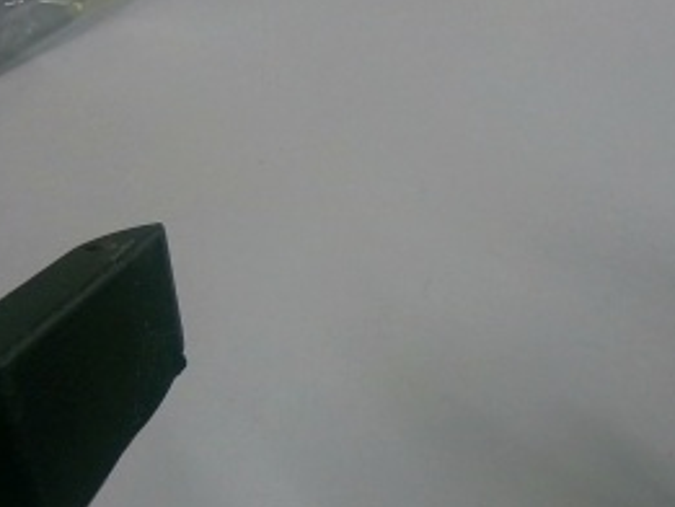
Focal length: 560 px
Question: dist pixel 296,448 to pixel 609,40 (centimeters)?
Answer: 20.4 centimeters

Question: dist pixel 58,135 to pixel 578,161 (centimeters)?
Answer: 25.9 centimeters

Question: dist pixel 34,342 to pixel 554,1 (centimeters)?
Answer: 27.2 centimeters

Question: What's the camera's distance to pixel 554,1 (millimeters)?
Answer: 259 millimeters

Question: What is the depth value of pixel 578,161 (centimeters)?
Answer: 18.4 centimeters

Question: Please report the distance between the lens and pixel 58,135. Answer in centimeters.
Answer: 30.9 centimeters

